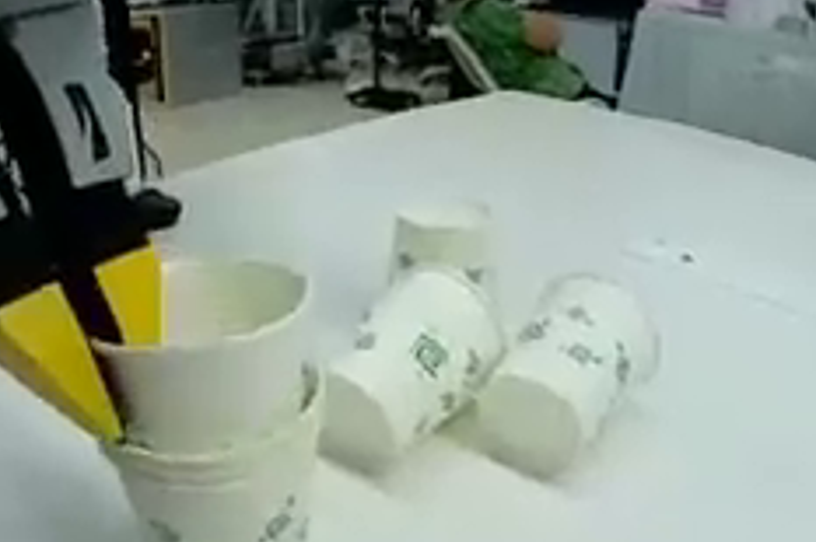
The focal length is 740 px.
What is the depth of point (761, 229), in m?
0.64
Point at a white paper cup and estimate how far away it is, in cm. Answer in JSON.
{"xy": [218, 382], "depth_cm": 19.2}
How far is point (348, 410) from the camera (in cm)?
31.9
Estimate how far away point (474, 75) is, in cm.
212.7
